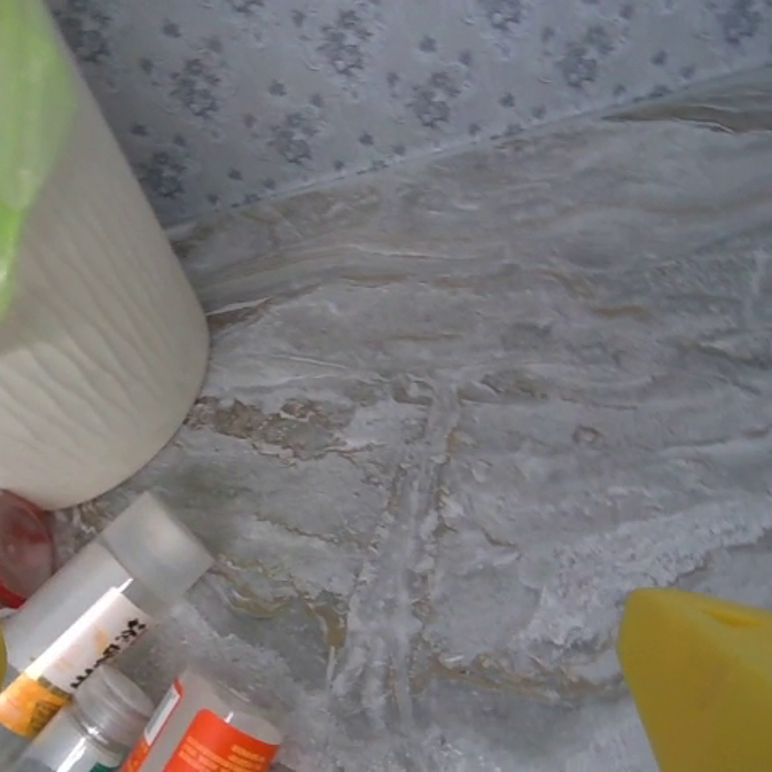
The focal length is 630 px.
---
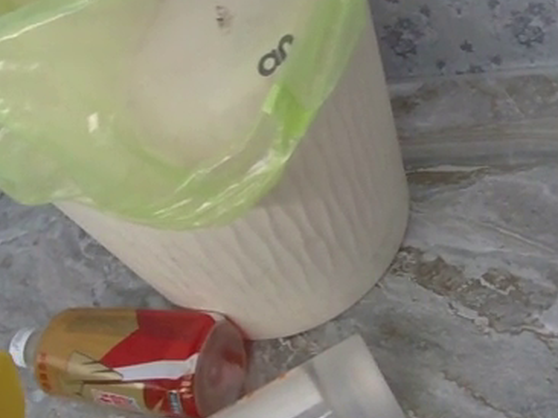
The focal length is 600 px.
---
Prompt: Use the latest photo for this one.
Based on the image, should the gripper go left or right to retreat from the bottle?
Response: right

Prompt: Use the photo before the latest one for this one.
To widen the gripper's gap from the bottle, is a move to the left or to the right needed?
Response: right

